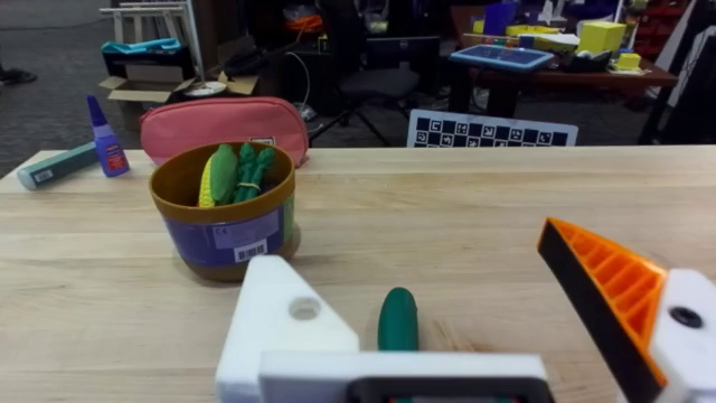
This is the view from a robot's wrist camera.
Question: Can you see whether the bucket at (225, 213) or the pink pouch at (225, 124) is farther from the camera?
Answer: pink pouch

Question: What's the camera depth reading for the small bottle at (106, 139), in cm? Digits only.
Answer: 58.4

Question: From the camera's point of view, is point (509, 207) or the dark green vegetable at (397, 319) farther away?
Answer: point (509, 207)

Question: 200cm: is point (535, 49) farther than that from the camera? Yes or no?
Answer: no

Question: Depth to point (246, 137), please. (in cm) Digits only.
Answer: 57.5

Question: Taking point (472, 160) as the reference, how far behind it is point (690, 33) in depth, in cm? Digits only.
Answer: 177.9

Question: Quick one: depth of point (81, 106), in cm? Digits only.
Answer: 307.4

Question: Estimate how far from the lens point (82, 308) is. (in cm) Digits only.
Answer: 38.3

